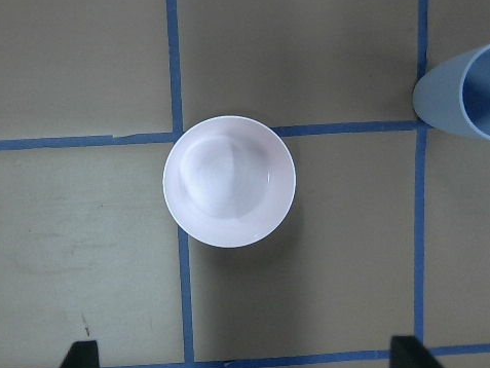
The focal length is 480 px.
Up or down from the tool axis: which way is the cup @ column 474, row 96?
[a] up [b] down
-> a
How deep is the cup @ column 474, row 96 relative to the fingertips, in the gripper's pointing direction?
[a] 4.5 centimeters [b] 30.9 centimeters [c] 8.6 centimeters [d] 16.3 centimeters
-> b
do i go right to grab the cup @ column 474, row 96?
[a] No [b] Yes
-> b
